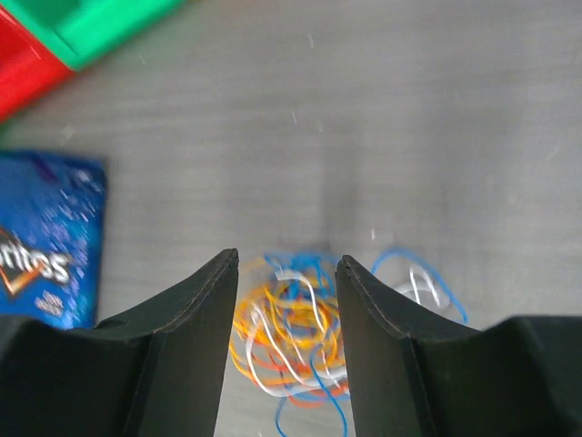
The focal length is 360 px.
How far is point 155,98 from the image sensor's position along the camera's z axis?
312 millimetres

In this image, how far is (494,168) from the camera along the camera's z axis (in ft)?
0.780

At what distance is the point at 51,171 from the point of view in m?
0.329

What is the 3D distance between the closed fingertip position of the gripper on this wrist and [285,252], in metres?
0.139

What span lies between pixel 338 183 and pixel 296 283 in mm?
81

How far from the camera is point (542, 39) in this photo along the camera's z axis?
0.732 ft

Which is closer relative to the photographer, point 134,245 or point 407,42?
point 407,42

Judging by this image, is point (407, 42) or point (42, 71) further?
point (42, 71)

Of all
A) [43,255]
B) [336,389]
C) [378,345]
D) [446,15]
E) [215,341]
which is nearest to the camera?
[378,345]

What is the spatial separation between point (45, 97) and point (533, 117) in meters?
0.422

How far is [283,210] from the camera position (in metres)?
0.285

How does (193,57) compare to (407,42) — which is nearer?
(407,42)

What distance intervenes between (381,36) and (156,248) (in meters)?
0.255

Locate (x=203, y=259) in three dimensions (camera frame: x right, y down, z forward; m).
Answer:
(-0.078, 0.036, 0.312)

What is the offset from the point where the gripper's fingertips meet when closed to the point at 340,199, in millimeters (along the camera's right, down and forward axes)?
(39, -32, 122)

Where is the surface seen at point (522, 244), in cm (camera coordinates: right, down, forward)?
(15.4, 1.8, 23.7)

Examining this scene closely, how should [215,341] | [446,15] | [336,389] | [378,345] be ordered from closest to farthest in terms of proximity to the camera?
[378,345] < [215,341] < [446,15] < [336,389]

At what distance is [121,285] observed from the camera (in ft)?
1.121

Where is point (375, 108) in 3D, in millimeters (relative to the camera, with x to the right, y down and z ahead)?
(60, -79, 257)

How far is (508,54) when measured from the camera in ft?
0.751

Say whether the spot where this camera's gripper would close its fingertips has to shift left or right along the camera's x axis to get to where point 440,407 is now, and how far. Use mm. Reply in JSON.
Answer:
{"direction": "right", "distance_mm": 25}

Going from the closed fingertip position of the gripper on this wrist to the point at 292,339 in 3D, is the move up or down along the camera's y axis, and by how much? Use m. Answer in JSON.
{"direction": "down", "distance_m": 0.069}

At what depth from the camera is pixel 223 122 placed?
294 millimetres

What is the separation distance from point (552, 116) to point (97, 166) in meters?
0.357

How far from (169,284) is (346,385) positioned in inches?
6.97

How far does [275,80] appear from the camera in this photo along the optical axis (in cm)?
27.8

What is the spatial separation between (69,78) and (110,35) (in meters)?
0.088
